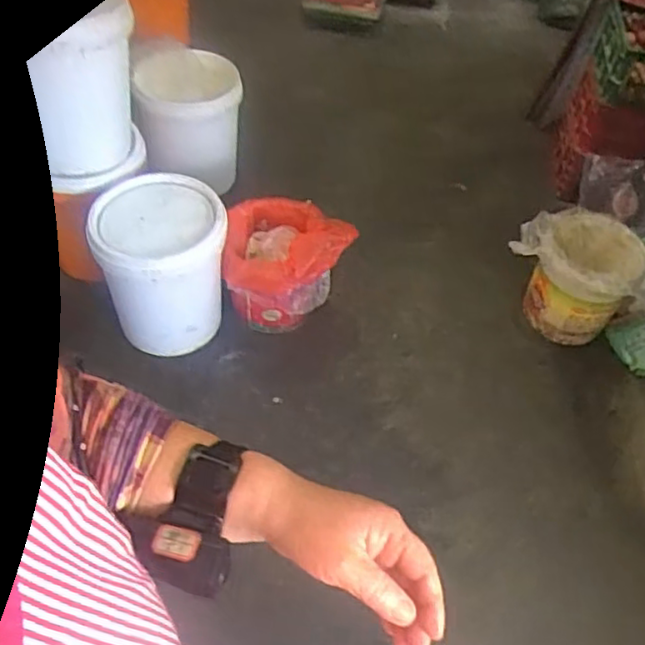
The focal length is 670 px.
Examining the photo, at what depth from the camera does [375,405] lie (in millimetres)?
1684

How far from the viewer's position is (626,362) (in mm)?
1802

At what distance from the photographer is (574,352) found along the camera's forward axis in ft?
6.168

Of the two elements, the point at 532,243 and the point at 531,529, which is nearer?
the point at 531,529

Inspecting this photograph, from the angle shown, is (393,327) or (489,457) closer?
(489,457)

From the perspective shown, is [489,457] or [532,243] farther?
[532,243]

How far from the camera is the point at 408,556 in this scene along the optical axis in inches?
16.92

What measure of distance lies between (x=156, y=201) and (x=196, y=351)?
0.392 meters

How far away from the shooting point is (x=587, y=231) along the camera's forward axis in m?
1.771

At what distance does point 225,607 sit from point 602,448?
0.965 metres

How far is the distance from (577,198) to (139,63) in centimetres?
140.8

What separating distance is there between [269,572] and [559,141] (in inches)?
67.08

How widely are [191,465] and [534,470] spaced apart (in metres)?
1.263

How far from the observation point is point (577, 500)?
1.515 meters

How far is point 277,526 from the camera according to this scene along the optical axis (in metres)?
0.428

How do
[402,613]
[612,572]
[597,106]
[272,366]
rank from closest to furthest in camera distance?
[402,613]
[612,572]
[272,366]
[597,106]

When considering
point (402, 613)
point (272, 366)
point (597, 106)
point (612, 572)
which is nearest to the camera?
point (402, 613)

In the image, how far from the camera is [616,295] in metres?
1.637

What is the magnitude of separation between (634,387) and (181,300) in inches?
47.94

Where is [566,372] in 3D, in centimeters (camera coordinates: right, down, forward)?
(67.4, 13.7, 183.9)

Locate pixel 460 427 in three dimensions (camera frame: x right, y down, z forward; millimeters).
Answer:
(327, 250, 1576)

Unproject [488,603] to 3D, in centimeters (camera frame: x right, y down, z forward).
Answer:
(34.2, 57.8, 136.7)

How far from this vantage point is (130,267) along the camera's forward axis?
1.396 metres
